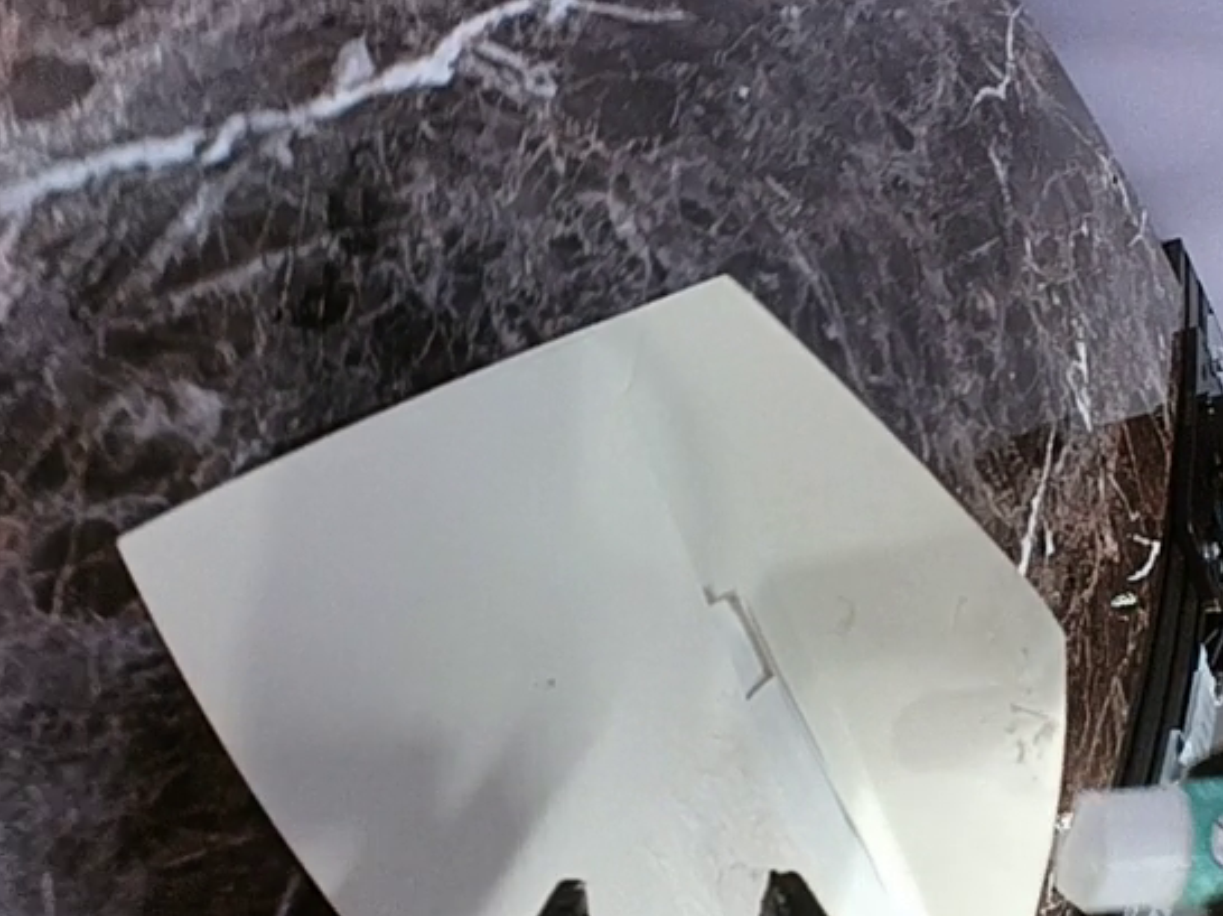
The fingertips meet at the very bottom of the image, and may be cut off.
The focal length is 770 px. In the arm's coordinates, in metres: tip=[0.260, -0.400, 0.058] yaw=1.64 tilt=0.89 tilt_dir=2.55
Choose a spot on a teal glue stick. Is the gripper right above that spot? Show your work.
Teal glue stick: at (1177, 845)
Going straight down, the gripper lands at: (551, 859)
Gap right in the picture ≈ 0.065 m
Gap up in the picture ≈ -0.002 m
Picture right, in the arm's axes = (cos(yaw), sin(yaw)) = (cos(1.64), sin(1.64)) = (-0.069, 0.998)
Picture up, in the arm's axes = (-sin(yaw), cos(yaw)) = (-0.998, -0.069)
Move = gap right × picture right + gap up × picture up = 0.065 × (-0.069, 0.998) + (-0.002) × (-0.998, -0.069) = (-0.002, 0.065) m
New position = tip + move = (0.260, -0.400) + (-0.002, 0.065) = (0.258, -0.335) m
Length of the move = √((-0.002)² + 0.065²) = 0.065 m
Lined up (within 0.02 m)? 0.065 ≥ 0.02, so no
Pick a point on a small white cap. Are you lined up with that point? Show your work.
Small white cap: at (1125, 849)
Going straight down, the gripper lands at: (551, 859)
Gap right in the picture ≈ 0.059 m
Gap up in the picture ≈ 0.000 m
Picture right, in the arm's axes = (cos(yaw), sin(yaw)) = (cos(1.64), sin(1.64)) = (-0.069, 0.998)
Picture up, in the arm's axes = (-sin(yaw), cos(yaw)) = (-0.998, -0.069)
Move = gap right × picture right + gap up × picture up = 0.059 × (-0.069, 0.998) + 0.000 × (-0.998, -0.069) = (-0.004, 0.059) m
New position = tip + move = (0.260, -0.400) + (-0.004, 0.059) = (0.256, -0.341) m
Length of the move = √((-0.004)² + 0.059²) = 0.059 m
Lined up (within 0.02 m)? 0.059 ≥ 0.02, so no
